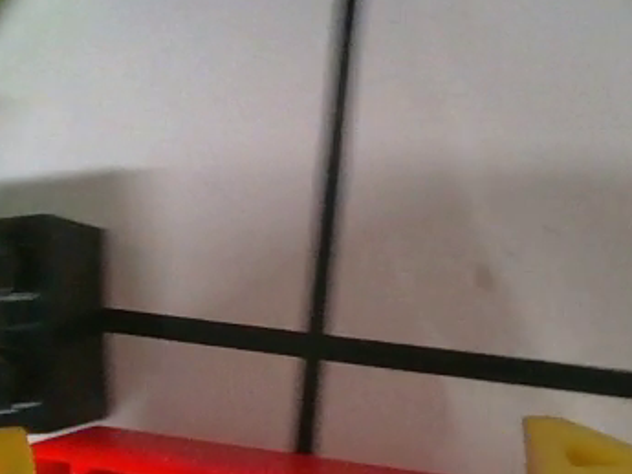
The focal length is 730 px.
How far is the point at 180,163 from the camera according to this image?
0.122 meters

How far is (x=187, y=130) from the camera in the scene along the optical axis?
0.122m

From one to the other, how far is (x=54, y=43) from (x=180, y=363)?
63mm

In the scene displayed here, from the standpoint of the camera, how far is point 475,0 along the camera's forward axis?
11.6 cm

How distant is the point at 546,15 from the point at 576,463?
6.8 cm

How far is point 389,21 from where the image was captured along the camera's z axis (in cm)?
11.8

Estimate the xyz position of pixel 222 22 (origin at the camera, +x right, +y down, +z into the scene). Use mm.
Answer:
(-16, -37, 123)

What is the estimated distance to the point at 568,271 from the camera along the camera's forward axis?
10.9 centimetres

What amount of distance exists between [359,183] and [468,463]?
0.049m

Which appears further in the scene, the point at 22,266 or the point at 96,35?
the point at 96,35

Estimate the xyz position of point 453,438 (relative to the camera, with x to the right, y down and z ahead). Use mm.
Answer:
(20, 29, 109)

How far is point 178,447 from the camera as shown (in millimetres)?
106

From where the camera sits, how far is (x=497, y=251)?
0.111 metres

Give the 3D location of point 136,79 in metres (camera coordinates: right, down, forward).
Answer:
(-0.032, -0.028, 0.125)

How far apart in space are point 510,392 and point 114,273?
66mm

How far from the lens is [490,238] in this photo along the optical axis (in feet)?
0.366

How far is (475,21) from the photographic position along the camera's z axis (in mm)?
116

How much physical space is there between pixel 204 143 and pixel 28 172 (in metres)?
0.033

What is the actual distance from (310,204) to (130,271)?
33 mm
